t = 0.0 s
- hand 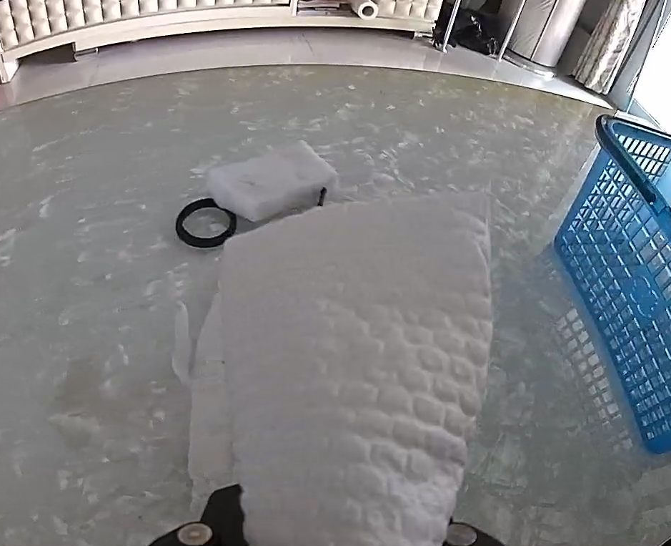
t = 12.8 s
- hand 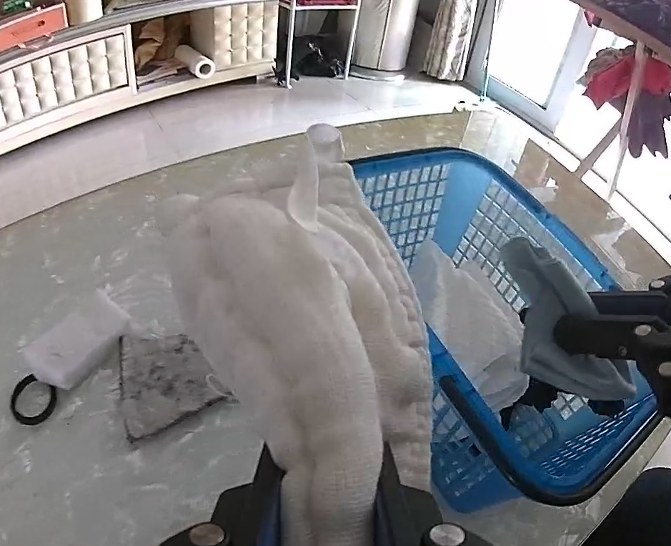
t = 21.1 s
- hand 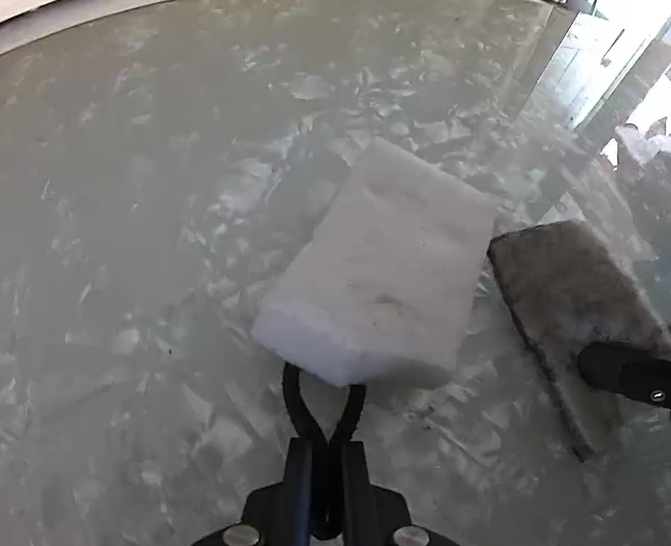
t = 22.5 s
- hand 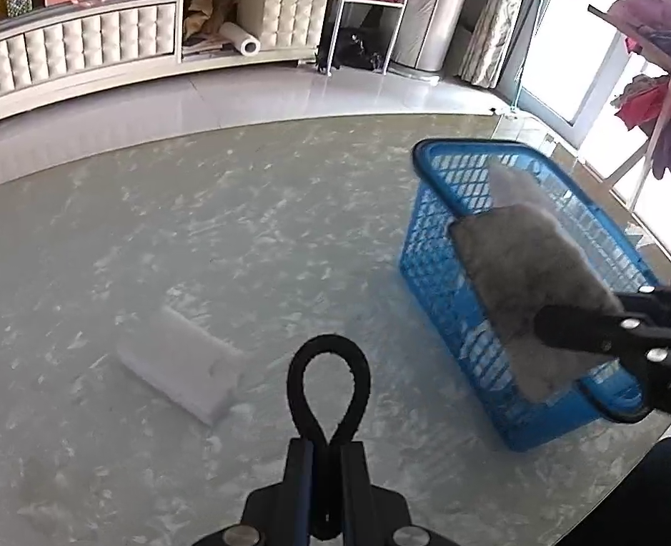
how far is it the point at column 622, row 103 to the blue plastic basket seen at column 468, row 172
about 0.746 meters

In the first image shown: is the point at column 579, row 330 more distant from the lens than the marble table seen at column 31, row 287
yes

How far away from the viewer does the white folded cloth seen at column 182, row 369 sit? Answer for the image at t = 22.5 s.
about 0.302 meters

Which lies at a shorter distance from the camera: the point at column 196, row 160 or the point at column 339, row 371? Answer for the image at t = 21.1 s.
the point at column 339, row 371

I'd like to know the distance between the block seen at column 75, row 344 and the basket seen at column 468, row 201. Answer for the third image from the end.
about 0.341 meters

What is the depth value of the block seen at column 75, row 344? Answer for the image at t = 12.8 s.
about 0.296 meters

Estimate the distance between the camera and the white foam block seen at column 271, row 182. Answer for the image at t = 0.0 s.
about 0.318 meters

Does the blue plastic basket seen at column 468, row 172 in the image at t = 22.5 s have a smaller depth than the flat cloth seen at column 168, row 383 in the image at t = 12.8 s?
no

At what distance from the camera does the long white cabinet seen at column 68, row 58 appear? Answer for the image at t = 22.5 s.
about 1.127 meters

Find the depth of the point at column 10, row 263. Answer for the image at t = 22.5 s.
about 0.333 meters

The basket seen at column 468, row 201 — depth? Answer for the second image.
about 0.360 meters

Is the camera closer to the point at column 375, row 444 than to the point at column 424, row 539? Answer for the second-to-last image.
no

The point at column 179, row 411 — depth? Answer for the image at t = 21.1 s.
about 0.120 meters

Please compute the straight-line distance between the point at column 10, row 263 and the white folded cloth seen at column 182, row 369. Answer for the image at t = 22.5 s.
about 0.216 meters

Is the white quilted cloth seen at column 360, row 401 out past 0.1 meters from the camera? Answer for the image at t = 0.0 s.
no

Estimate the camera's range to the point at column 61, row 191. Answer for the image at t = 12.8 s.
about 1.088 meters

